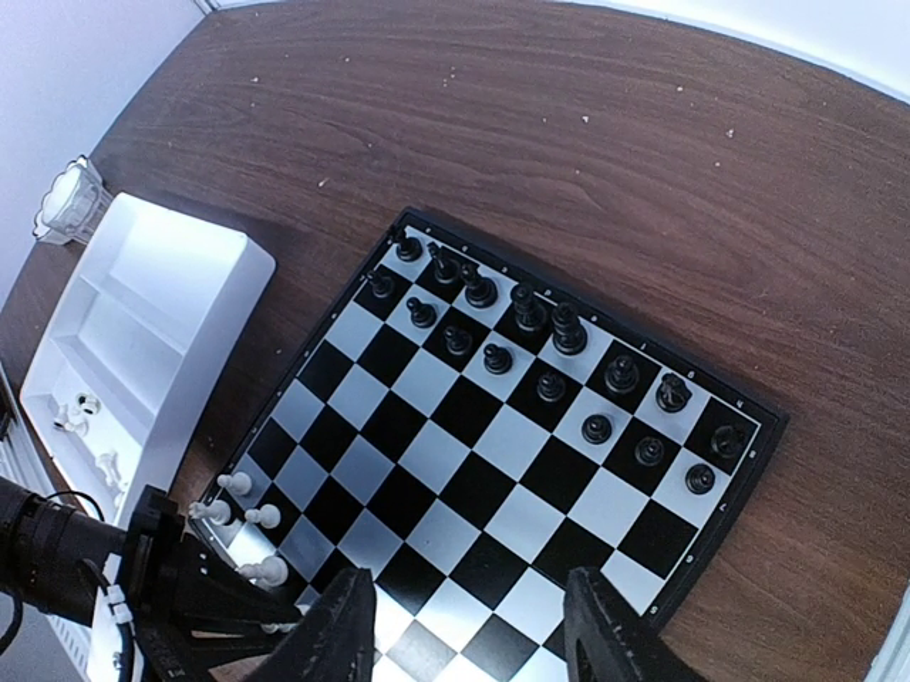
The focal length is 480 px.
* **the black chessmen at (674,394) lateral offset from jaws:** 10.8 centimetres right.
* **the white chessman at (266,515) fingertip range:** 22.9 centimetres.
* **the chessboard at (472,436) vs the pawn at (421,311) gripper proximity:** The chessboard.
* **the black chessmen at (674,394) distance along gripper axis:** 14.0 centimetres.
